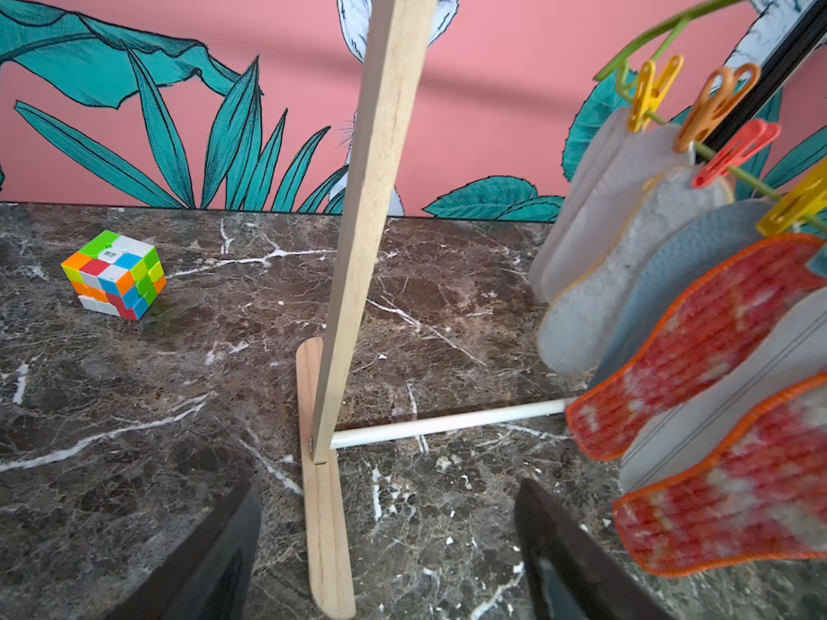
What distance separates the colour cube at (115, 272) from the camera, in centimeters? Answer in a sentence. The distance between the lens and the colour cube at (115, 272) is 32.8 centimeters.
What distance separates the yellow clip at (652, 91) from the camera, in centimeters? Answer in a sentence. The distance between the lens and the yellow clip at (652, 91) is 26.4 centimeters.
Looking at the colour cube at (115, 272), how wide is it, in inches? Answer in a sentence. To fit around the colour cube at (115, 272), the fingers should spread 3.4 inches.
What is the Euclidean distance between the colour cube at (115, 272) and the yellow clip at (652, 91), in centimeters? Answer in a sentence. As the crow flies, the colour cube at (115, 272) to the yellow clip at (652, 91) is 47.8 centimeters.
